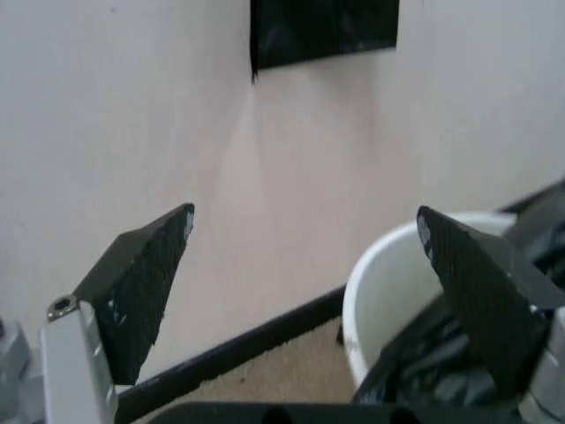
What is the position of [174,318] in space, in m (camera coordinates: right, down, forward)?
(-0.192, 0.146, 0.515)

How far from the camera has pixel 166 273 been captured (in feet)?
0.34

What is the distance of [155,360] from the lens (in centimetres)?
52.4

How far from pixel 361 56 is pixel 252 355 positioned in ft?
1.59

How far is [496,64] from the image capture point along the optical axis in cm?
61.0

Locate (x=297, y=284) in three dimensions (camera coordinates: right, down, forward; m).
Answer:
(0.035, 0.114, 0.590)

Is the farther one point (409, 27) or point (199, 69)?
point (409, 27)

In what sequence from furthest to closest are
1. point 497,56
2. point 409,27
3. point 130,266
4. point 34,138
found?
point 497,56, point 409,27, point 34,138, point 130,266

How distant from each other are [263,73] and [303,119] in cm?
9.1

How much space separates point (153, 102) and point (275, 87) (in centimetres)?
18.9

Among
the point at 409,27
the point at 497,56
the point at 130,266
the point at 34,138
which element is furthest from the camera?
the point at 497,56

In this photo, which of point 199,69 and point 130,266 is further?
point 199,69

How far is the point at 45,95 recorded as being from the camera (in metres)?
0.37

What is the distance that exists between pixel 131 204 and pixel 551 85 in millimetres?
943

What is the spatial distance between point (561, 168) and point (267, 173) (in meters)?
0.85

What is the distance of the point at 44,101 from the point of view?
36.8 cm

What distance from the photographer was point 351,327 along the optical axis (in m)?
0.25

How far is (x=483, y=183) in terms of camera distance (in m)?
0.70

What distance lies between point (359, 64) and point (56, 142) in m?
0.48

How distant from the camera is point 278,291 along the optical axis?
0.58 meters

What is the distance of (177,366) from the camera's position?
0.55m

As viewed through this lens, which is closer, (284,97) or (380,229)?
(284,97)

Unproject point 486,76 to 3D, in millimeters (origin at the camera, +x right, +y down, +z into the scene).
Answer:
(447, -218, 610)
